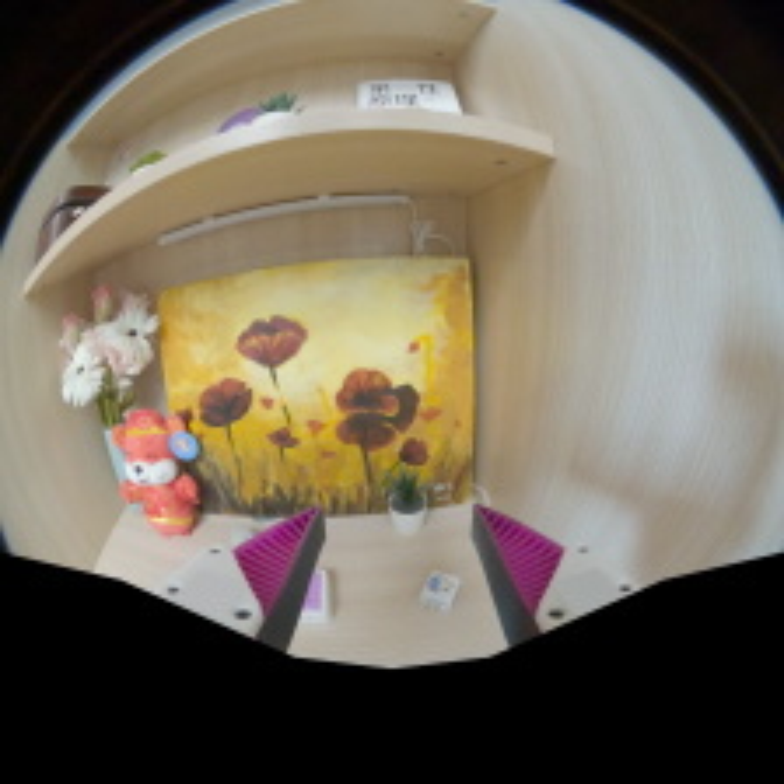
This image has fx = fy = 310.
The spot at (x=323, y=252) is 411 millimetres above the table.
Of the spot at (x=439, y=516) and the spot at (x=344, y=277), the spot at (x=344, y=277) is higher.
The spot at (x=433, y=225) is 446 millimetres above the table.
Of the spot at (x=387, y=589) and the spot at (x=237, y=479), the spot at (x=237, y=479) is higher.
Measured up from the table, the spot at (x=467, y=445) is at 115 millimetres.
